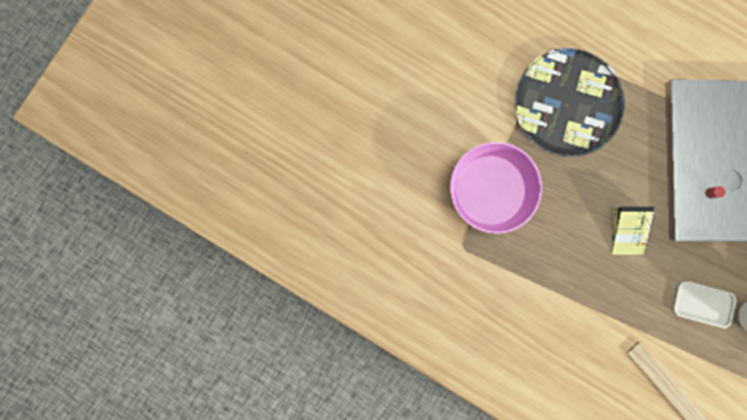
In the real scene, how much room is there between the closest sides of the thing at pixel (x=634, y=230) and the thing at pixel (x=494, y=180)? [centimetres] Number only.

10.6

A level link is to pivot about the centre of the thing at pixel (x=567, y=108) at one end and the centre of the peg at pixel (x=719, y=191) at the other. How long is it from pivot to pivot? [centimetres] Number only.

21.6

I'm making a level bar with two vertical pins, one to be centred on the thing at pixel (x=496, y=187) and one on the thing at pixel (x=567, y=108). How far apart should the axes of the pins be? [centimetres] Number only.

15.7

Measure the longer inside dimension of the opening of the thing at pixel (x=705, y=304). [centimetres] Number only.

7.3

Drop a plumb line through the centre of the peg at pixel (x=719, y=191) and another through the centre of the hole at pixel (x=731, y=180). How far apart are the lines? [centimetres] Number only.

3.3

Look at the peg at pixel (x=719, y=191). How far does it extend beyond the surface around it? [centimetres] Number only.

2.4

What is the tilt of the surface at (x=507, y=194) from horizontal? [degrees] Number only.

0

